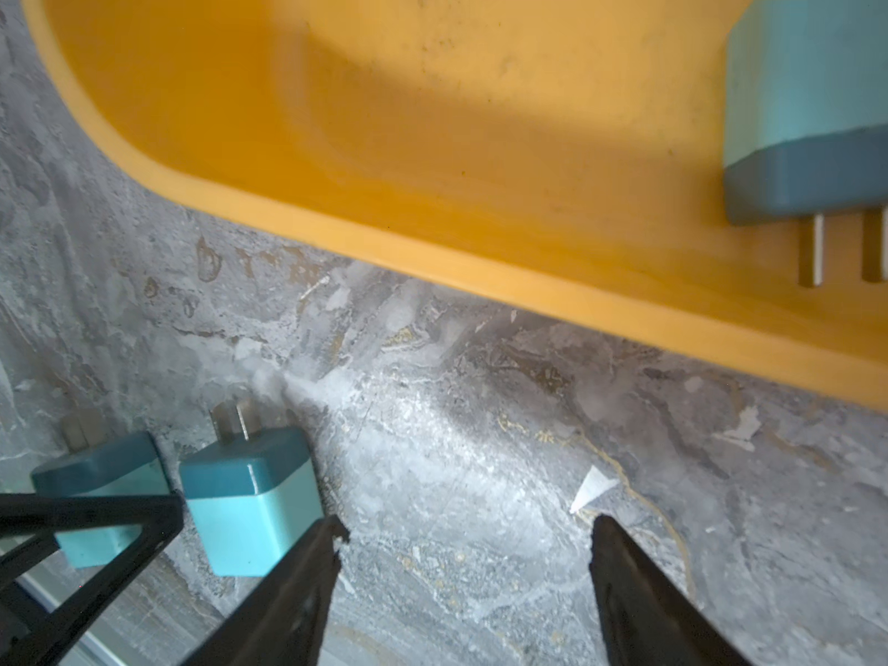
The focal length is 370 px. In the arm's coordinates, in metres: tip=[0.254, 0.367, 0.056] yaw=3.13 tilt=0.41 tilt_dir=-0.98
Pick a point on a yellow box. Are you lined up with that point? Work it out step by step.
Yellow box: at (359, 145)
Spot straight below the gripper: (501, 465)
Gap right in the image ≈ -0.049 m
Gap up in the image ≈ 0.103 m
Image right, in the arm's axes = (cos(yaw), sin(yaw)) = (cos(3.13), sin(3.13)) = (-1.000, 0.012)
Image up, in the arm's axes = (-sin(yaw), cos(yaw)) = (-0.012, -1.000)
Move = gap right × image right + gap up × image up = -0.049 × (-1.000, 0.012) + 0.103 × (-0.012, -1.000) = (0.048, -0.104) m
Goal = tip + move = (0.254, 0.367) + (0.048, -0.104) = (0.302, 0.263) m
Distance to move = √(0.048² + (-0.104)²) = 0.115 m
Lined up (within 0.02 m)? 0.115 ≥ 0.02, so no
